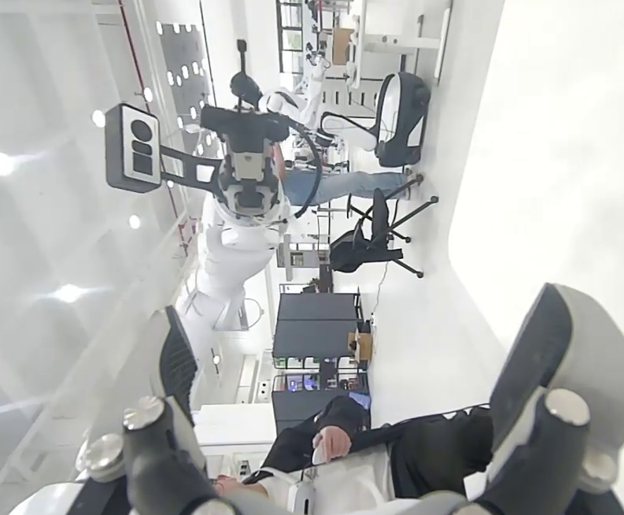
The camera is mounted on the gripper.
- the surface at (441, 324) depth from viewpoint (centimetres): 240.5
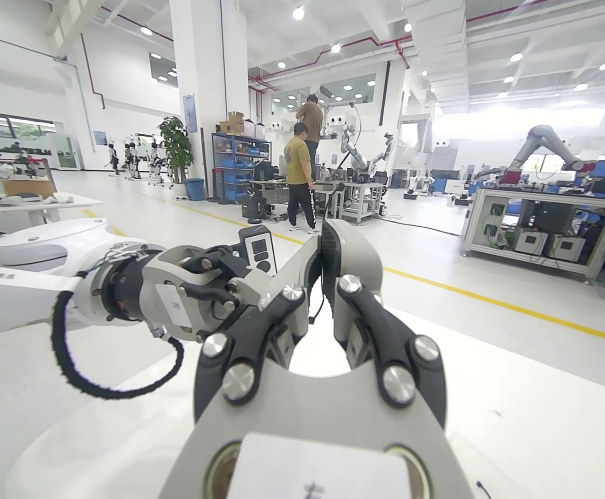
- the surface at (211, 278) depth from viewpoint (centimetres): 17.1
